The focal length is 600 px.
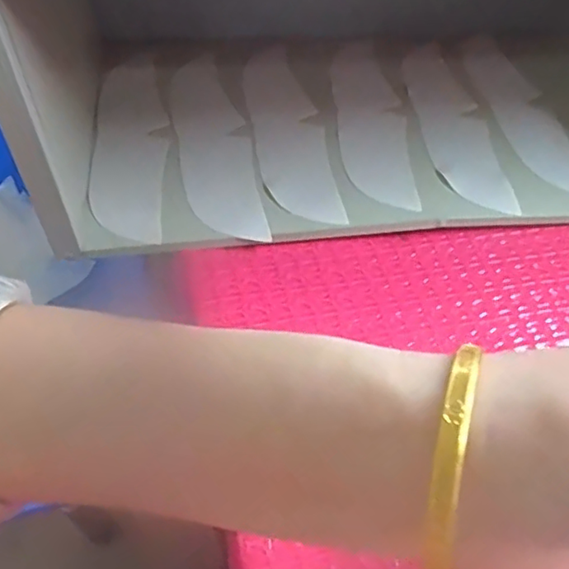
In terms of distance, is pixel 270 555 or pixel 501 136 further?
pixel 501 136

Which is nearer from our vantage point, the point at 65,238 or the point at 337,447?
the point at 337,447

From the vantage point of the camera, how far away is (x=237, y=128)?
55.1 centimetres

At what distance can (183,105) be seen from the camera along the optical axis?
0.567 m

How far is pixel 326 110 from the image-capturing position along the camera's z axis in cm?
56.7

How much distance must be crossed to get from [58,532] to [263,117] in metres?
0.838

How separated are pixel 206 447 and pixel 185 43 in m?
0.562

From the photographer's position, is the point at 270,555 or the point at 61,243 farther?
the point at 61,243

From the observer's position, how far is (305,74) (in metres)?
0.598

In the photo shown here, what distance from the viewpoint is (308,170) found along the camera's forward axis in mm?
512

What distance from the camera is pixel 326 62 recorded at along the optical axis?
61.6 centimetres

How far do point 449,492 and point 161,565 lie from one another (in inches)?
40.10

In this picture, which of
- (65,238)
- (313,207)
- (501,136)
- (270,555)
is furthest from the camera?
(501,136)

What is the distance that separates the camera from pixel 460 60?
0.634 m

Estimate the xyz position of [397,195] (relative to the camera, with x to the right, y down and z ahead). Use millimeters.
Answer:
(93, -74, 494)

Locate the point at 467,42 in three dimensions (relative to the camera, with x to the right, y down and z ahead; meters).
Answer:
(0.203, -0.268, 0.666)

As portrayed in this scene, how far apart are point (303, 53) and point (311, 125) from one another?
0.115 metres

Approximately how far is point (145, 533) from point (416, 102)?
834 millimetres

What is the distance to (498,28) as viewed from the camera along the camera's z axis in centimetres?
67.9

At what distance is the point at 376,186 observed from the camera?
49.9 cm

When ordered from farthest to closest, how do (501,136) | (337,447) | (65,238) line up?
(501,136) → (65,238) → (337,447)

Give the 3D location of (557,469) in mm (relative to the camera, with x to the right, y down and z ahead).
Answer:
(46, 31, 102)

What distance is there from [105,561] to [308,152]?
0.826 metres
